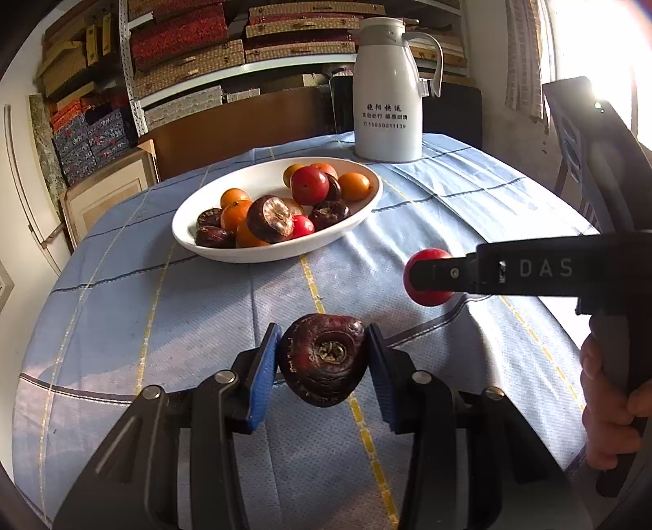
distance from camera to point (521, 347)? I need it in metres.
0.138
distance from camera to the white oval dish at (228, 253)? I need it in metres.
0.197
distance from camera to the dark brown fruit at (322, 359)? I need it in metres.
0.104
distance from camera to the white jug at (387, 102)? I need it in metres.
0.362
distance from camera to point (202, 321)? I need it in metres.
0.190
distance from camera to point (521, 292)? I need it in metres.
0.065
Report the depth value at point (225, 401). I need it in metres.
0.065
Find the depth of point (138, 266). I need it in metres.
0.262
